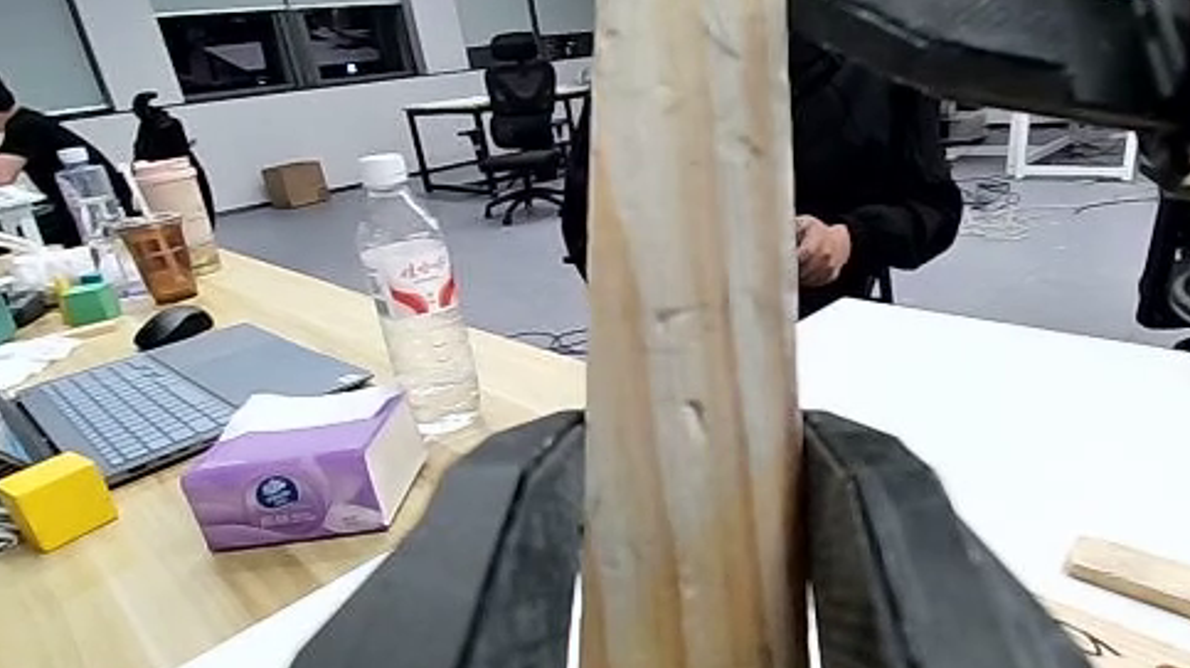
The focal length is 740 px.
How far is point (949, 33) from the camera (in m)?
0.110
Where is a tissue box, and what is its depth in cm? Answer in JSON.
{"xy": [301, 469], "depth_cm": 47.2}
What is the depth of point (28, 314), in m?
1.043
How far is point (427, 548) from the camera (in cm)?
6.6
